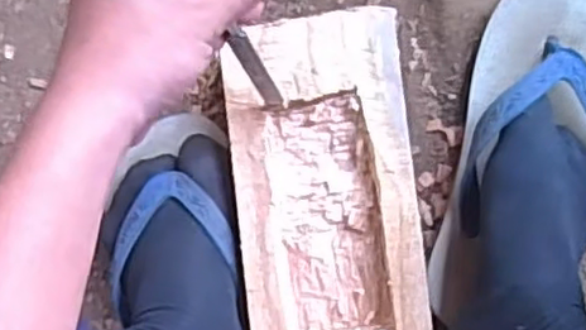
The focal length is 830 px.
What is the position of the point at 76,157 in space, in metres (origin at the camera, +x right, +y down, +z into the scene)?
(-0.085, -0.003, 0.329)

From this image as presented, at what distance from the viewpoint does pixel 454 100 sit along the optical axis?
0.580 metres

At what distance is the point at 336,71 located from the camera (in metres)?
0.537

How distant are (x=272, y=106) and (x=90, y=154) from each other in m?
0.224

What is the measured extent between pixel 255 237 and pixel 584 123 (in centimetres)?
22.4

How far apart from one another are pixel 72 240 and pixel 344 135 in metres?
0.261

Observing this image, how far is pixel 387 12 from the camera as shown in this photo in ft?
1.807

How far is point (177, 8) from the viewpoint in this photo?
361mm

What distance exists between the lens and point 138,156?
0.587m

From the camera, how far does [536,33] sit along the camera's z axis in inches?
21.71

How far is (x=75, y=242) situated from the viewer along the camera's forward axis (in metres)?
0.323

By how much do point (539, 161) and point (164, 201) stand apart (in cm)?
24.3

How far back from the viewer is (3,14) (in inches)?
24.47

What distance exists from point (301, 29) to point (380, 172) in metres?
0.106

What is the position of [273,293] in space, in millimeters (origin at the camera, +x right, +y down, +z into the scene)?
(-12, 83, 533)

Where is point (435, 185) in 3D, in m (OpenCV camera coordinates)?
(0.101, 0.014, 0.583)

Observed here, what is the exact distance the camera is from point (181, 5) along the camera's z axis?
36.3 cm

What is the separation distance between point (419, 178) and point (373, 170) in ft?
0.183
